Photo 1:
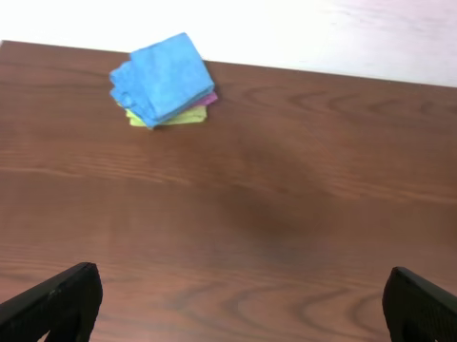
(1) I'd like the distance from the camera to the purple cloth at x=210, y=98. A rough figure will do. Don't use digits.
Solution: Sixty-six centimetres
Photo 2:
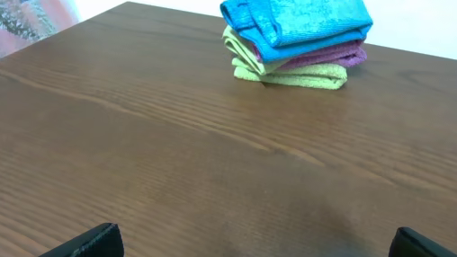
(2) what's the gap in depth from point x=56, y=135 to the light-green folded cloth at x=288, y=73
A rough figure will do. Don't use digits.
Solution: Six centimetres
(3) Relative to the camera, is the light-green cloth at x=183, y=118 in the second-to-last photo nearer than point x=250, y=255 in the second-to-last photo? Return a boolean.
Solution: False
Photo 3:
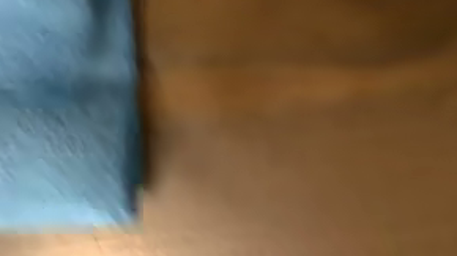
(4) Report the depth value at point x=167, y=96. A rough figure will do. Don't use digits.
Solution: Sixteen centimetres
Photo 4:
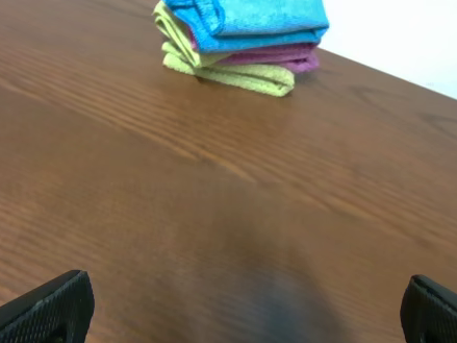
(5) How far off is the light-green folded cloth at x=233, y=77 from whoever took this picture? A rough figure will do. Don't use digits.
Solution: Forty-two centimetres
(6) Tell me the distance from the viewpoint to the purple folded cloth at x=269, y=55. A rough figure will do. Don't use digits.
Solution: Forty centimetres
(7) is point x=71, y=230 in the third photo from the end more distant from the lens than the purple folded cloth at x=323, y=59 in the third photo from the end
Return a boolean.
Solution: False
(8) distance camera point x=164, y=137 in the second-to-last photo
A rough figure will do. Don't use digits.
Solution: Seventeen centimetres
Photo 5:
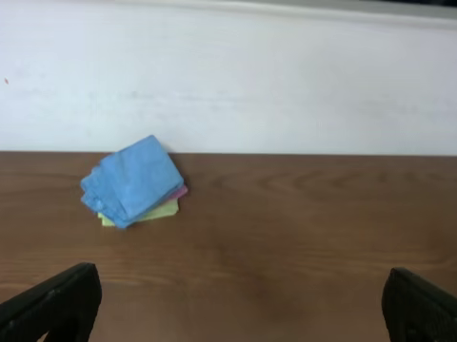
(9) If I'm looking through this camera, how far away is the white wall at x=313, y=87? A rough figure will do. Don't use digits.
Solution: Seventy-five centimetres
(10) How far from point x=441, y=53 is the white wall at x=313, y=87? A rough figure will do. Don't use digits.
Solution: Thirty centimetres
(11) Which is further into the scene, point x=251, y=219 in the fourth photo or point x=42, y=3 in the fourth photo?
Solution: Point x=42, y=3 in the fourth photo
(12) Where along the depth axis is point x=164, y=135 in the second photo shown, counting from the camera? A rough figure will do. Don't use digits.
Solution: Thirty-five centimetres
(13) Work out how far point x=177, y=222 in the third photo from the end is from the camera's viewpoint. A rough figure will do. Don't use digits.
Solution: Seventeen centimetres
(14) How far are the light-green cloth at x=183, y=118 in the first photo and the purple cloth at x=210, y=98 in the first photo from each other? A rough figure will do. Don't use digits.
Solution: Seven centimetres
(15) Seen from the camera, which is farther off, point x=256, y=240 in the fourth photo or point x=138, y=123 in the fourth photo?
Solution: Point x=138, y=123 in the fourth photo
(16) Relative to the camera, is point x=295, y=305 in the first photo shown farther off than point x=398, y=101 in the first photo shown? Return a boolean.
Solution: False
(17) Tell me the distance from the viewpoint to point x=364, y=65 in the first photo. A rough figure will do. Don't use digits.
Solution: Eighty centimetres
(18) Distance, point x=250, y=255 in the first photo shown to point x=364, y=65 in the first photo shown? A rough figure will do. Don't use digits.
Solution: Fifty-nine centimetres
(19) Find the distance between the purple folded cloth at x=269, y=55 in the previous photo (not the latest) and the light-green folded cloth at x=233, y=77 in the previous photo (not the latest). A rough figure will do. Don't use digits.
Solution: Five centimetres
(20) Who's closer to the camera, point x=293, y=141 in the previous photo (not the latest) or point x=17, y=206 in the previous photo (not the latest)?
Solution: Point x=17, y=206 in the previous photo (not the latest)
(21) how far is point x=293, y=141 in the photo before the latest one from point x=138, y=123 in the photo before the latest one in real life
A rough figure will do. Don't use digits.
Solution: Sixteen centimetres
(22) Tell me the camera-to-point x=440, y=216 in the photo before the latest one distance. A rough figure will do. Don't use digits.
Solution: Thirty-four centimetres
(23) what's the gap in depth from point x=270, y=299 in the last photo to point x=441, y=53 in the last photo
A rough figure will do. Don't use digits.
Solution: Eleven centimetres
